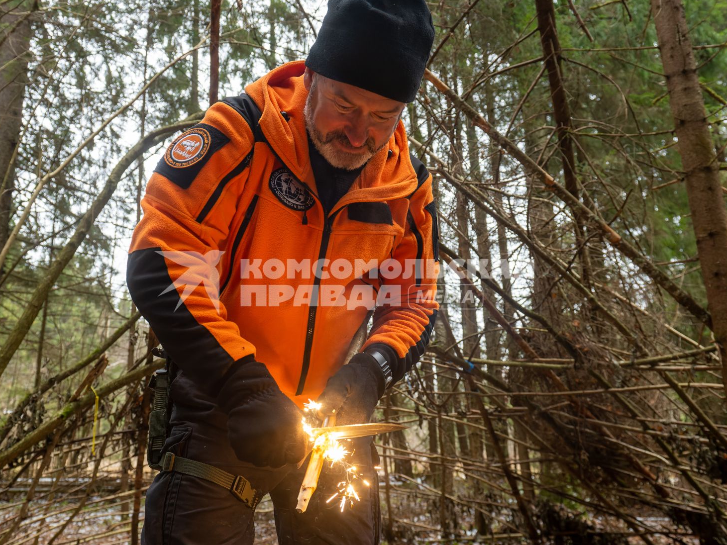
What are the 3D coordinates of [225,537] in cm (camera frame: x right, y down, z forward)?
(-43, 83, 153)

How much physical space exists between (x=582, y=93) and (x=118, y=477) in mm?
8174

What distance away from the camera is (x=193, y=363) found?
152cm

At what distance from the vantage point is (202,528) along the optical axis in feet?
4.90

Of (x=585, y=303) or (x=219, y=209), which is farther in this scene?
(x=585, y=303)

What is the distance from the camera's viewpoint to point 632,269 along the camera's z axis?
4.00m

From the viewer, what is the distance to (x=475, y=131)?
5.77 m

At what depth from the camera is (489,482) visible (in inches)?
226

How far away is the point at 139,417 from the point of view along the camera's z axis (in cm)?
413

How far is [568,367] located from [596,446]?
113 cm

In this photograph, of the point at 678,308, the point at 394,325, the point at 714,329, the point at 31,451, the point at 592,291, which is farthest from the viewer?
the point at 678,308

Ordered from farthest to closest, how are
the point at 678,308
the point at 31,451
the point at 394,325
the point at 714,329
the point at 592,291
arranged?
1. the point at 678,308
2. the point at 592,291
3. the point at 31,451
4. the point at 714,329
5. the point at 394,325

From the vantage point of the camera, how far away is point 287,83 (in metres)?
2.10

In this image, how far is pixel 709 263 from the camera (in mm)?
2512

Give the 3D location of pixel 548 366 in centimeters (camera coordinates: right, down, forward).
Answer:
(139, 71, 382)

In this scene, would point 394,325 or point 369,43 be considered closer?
point 369,43

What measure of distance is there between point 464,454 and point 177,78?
25.9 ft

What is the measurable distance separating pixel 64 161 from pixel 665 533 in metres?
5.33

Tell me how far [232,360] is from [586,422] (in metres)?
4.13

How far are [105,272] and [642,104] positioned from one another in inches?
321

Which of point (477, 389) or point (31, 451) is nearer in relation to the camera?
point (31, 451)

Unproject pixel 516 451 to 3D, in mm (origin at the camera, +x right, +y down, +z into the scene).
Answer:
(1958, 2304, 6466)

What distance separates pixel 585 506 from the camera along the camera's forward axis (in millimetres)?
5694
